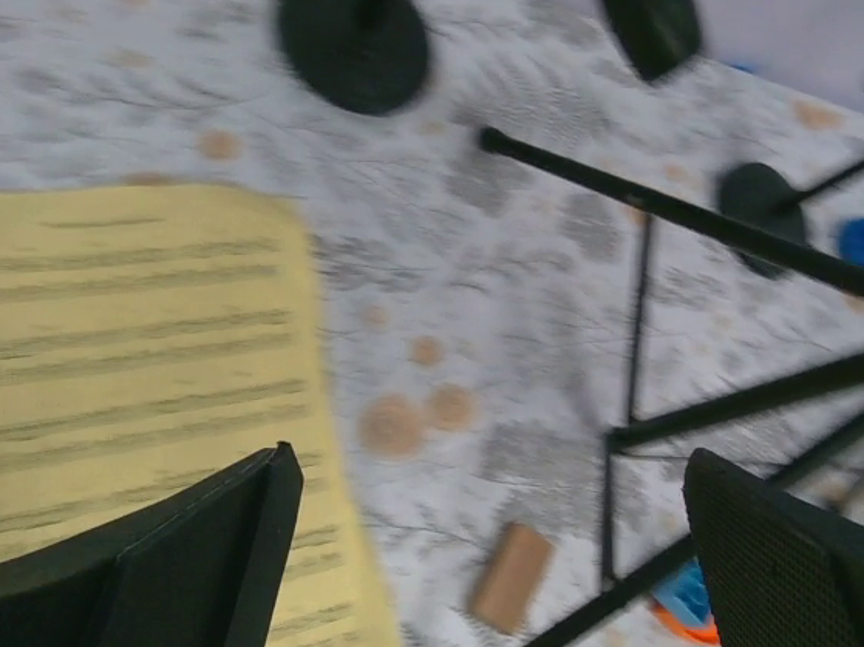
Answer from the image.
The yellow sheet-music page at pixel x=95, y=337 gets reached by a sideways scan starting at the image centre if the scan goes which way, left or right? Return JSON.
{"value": "left"}
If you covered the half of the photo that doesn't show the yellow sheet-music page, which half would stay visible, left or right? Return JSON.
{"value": "left"}
